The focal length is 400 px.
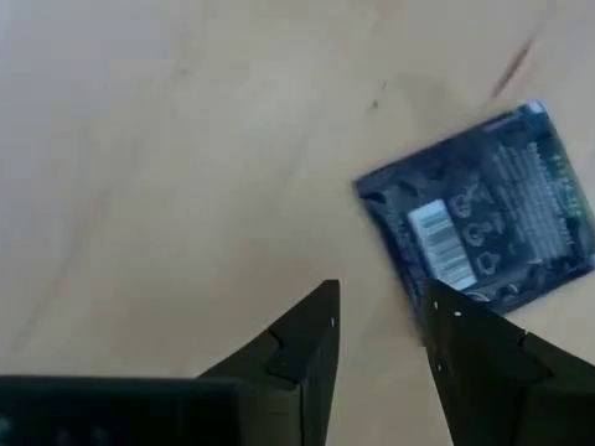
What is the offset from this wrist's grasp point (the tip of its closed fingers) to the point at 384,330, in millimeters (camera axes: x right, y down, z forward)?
(12, 18, 32)

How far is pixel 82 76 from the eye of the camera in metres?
0.13

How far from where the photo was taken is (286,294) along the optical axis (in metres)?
0.14

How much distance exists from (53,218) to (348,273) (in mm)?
93

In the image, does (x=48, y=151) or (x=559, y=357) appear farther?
(x=48, y=151)

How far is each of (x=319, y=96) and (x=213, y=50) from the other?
0.120 feet

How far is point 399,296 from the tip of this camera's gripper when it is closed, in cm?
3.7

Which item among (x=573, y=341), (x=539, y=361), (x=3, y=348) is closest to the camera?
(x=539, y=361)

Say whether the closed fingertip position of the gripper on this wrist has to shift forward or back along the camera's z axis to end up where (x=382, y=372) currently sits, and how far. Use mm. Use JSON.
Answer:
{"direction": "forward", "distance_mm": 32}

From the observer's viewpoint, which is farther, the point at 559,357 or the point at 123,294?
the point at 123,294

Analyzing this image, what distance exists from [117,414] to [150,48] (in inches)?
4.73

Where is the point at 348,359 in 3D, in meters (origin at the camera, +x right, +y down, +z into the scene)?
(0.018, 0.048, 0.138)

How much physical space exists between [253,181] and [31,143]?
0.215ft

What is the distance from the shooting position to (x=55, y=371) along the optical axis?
126mm

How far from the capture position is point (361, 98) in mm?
138

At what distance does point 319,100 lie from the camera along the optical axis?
136mm

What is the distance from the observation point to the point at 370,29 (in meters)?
0.14

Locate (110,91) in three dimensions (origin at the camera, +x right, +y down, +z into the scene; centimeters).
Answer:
(-5.7, -4.0, 12.8)

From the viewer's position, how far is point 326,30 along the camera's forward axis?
13.6 cm

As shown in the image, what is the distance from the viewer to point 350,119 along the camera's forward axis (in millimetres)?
138

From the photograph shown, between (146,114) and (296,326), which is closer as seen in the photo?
(296,326)

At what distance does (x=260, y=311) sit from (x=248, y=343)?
67mm

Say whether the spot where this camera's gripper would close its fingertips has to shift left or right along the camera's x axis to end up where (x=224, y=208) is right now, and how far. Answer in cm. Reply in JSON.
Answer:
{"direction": "left", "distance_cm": 4.3}

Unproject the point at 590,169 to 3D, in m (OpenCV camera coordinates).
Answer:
(0.119, -0.022, 0.152)

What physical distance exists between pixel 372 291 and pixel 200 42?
100 mm

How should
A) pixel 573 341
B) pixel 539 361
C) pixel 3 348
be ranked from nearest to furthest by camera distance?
1. pixel 539 361
2. pixel 3 348
3. pixel 573 341

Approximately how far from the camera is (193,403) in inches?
1.42
